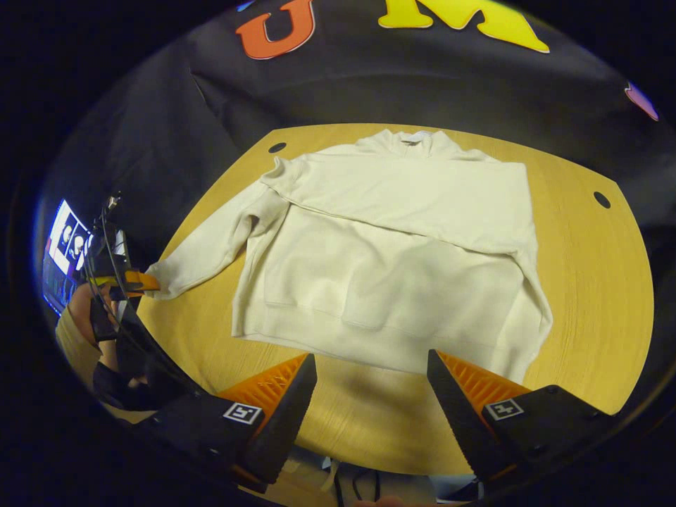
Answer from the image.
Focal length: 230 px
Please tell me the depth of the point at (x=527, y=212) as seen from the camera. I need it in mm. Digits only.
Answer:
257
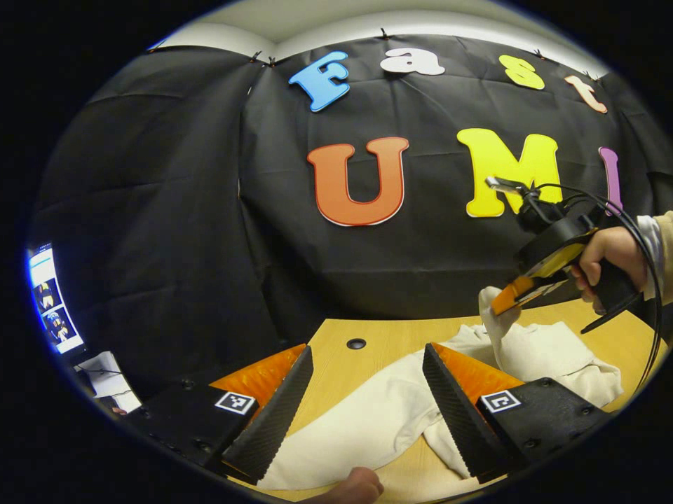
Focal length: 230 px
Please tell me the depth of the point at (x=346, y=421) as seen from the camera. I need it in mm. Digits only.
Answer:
268
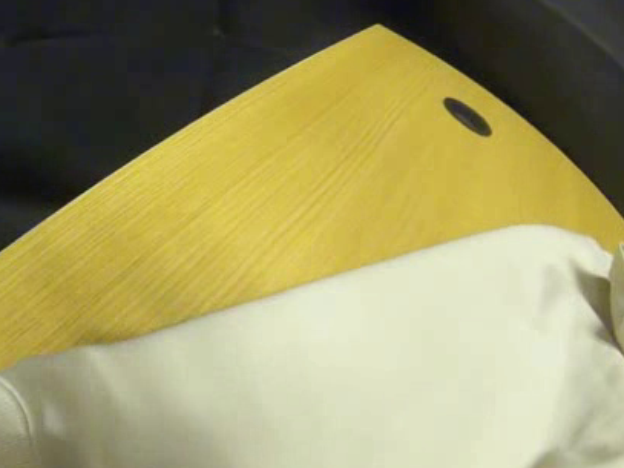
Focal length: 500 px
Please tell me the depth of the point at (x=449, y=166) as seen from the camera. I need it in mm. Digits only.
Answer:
375
